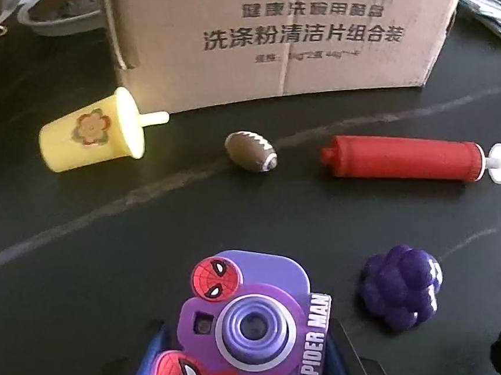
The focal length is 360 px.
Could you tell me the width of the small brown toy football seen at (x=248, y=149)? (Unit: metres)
0.020 m
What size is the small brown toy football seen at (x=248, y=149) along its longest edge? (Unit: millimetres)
31 mm
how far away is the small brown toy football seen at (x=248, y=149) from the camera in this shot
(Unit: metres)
0.190 m
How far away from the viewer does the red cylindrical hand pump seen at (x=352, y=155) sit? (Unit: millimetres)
185 mm
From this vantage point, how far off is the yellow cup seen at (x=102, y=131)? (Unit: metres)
0.179 m
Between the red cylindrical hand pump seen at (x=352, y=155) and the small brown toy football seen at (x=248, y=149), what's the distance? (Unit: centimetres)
5.6 cm
